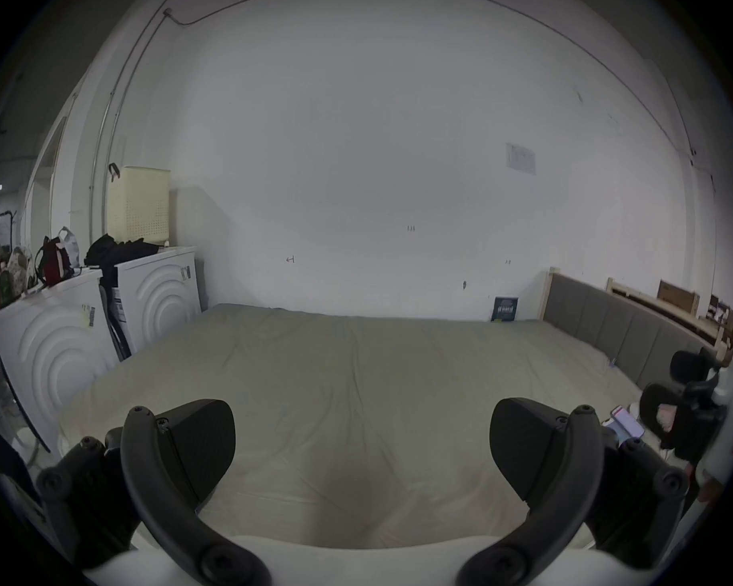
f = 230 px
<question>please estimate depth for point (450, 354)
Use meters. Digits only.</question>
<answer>0.818</answer>
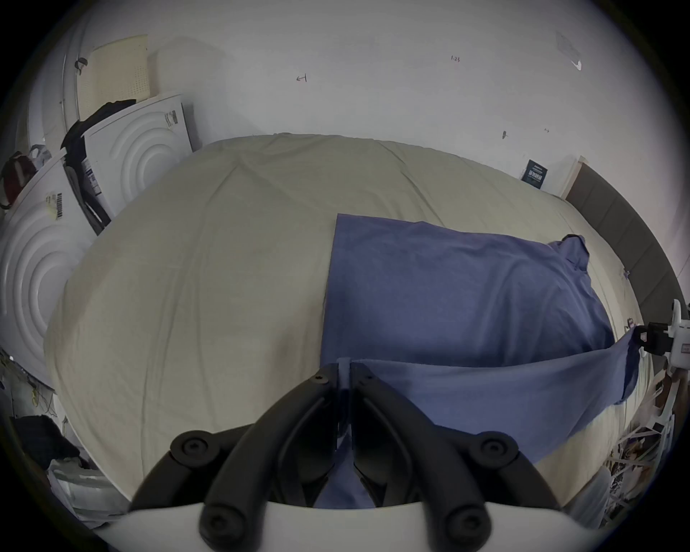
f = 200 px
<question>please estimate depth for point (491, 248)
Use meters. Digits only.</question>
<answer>0.282</answer>
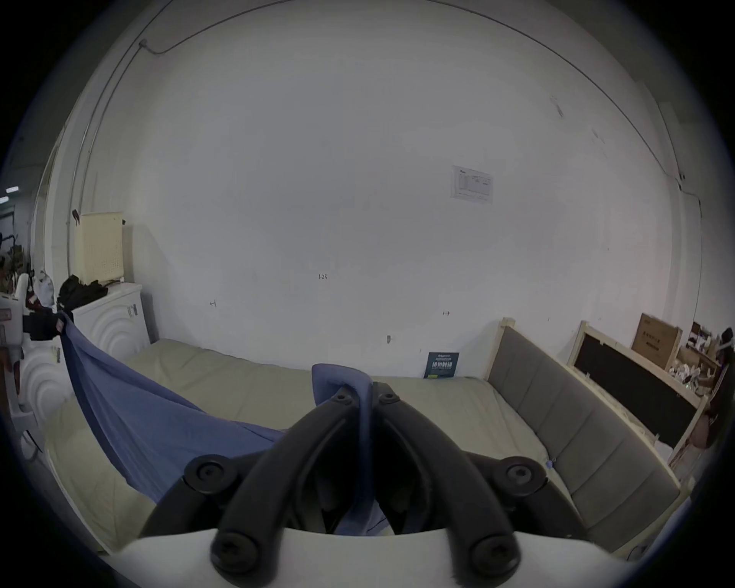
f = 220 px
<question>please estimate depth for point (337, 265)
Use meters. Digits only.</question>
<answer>0.976</answer>
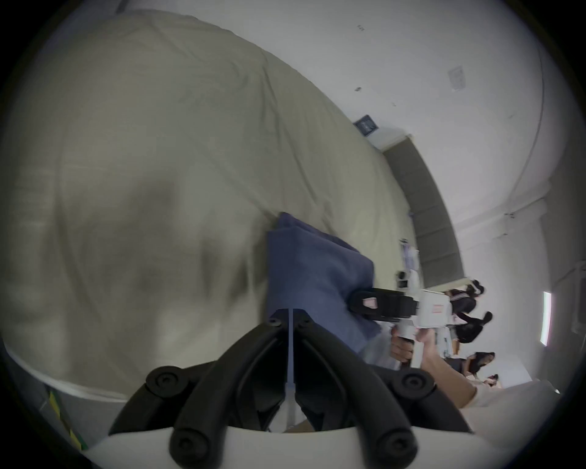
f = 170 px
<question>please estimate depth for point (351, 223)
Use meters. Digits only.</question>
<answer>0.397</answer>
